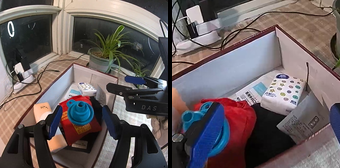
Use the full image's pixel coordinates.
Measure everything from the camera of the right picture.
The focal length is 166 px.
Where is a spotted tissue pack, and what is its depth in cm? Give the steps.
Location: (285, 90)
Edges: (267, 87), (299, 100)
Size in the image = √((299 - 267)² + (100 - 87)²) = 35 px
Physical size ≈ 5.1 cm
Distance = focal length · physical size / size in the image = 166 · 5.1 / 35 = 24.2 cm
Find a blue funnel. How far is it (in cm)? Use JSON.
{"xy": [189, 117], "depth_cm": 14.8}
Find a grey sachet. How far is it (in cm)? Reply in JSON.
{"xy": [305, 121], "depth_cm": 21.7}
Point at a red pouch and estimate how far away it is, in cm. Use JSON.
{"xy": [238, 116], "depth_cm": 18.9}
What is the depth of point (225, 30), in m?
0.47
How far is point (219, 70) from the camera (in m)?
0.27
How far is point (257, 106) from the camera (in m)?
0.25
